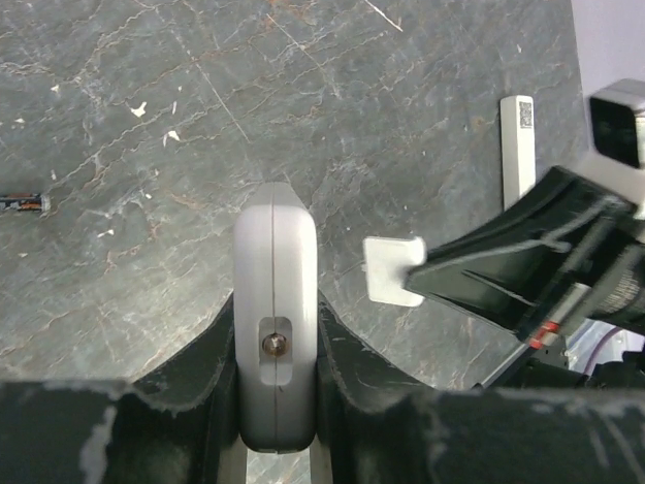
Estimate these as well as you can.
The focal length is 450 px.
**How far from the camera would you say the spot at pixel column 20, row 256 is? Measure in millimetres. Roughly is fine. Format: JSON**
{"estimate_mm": 224}

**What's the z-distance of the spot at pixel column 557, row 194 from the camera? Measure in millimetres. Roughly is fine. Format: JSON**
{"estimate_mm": 279}

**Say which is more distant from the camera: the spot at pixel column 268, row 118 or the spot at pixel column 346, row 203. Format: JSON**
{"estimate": "spot at pixel column 346, row 203"}

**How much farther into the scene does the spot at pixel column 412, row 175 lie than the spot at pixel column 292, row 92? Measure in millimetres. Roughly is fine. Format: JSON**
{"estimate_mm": 87}

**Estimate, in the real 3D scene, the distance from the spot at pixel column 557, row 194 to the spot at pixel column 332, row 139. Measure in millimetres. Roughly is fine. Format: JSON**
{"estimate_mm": 163}

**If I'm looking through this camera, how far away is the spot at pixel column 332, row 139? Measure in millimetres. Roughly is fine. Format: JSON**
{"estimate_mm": 358}

